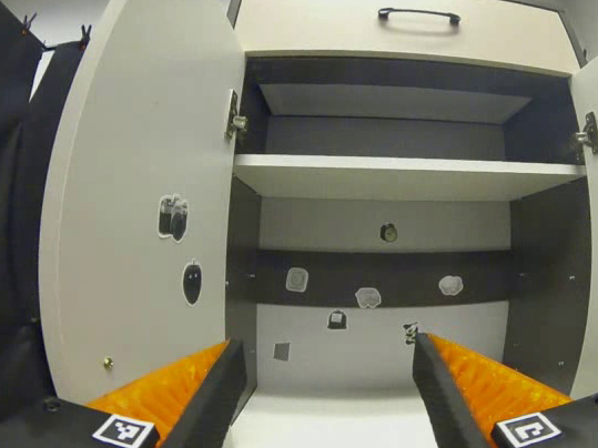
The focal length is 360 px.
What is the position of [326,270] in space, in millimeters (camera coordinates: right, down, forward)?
(51, 100, 668)

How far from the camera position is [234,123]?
40.2cm

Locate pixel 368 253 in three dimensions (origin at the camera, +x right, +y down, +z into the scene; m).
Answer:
(0.132, 0.065, 0.665)

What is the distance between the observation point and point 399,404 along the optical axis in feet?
1.970

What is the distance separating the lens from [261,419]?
0.548 metres

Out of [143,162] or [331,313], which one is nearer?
[143,162]

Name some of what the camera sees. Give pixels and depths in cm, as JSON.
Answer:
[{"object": "dark handle", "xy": [418, 14], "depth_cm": 41.5}]

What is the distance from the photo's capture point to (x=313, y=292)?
0.670 m

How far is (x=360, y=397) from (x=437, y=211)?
0.459m

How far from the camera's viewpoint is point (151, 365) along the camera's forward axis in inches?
9.14

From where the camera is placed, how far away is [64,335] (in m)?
0.143

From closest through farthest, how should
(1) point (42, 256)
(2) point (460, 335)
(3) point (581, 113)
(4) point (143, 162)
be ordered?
(1) point (42, 256) < (4) point (143, 162) < (3) point (581, 113) < (2) point (460, 335)

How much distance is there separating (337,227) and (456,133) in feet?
1.096

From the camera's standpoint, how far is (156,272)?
0.826 feet

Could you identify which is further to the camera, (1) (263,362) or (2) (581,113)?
(1) (263,362)

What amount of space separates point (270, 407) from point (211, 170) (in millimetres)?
522

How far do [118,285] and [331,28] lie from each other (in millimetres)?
442

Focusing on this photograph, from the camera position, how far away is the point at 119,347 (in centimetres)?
19.4
